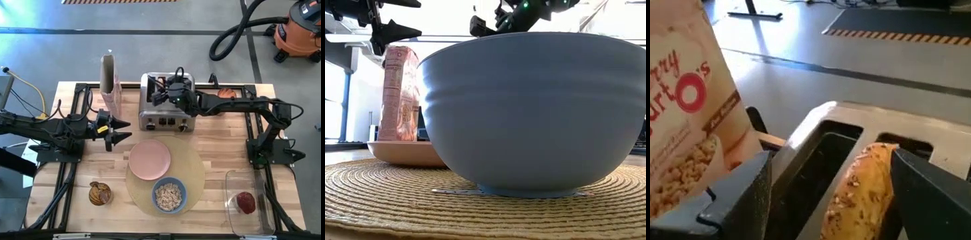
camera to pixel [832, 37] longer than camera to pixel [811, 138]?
Yes
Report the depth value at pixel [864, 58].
Around 8ft
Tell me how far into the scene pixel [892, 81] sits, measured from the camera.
Around 7ft
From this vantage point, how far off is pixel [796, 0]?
Around 11ft
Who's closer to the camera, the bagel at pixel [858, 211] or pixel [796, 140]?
The bagel at pixel [858, 211]
